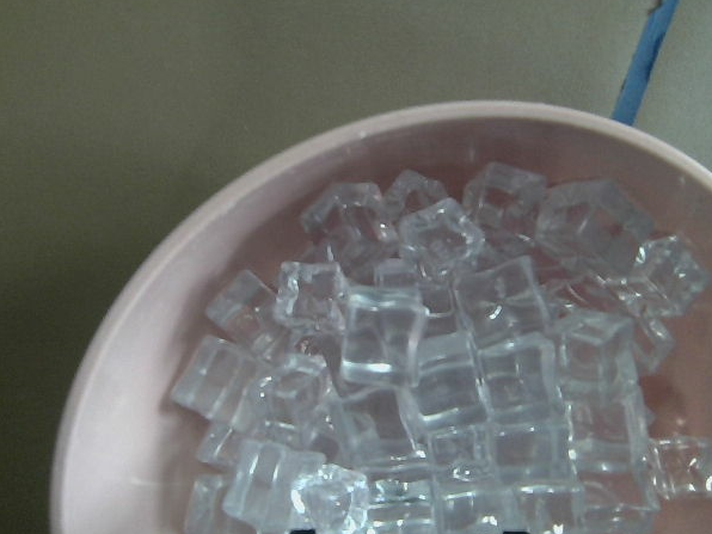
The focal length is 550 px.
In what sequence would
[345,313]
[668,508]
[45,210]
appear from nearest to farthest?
[345,313] → [668,508] → [45,210]

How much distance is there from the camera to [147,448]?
17.0cm

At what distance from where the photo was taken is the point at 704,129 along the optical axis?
0.761 ft

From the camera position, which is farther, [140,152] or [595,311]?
[140,152]

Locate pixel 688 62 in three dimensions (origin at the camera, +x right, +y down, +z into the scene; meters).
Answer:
(0.138, -0.085, 0.225)

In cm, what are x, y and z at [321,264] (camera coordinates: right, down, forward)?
(-1.0, -0.1, 16.5)

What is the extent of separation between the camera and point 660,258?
162 mm

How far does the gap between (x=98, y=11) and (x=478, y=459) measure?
0.657 feet

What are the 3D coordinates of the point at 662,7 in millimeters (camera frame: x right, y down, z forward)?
(124, -105, 219)

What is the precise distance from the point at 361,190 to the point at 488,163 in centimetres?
4.0

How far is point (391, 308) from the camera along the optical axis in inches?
6.36

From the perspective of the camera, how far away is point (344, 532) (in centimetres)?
16.6

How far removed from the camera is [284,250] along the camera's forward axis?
180 millimetres

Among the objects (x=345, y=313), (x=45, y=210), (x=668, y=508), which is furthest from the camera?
(x=45, y=210)

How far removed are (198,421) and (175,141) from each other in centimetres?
10.2

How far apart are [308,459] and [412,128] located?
11.1 cm

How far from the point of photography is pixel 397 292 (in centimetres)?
16.5

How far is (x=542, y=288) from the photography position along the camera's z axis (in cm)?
17.2

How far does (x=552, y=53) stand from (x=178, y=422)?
196 mm

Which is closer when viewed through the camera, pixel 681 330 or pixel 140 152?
pixel 681 330

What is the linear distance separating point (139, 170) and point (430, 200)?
11.1 cm

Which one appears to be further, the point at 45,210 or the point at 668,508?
the point at 45,210

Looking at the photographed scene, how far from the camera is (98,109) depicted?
201 millimetres
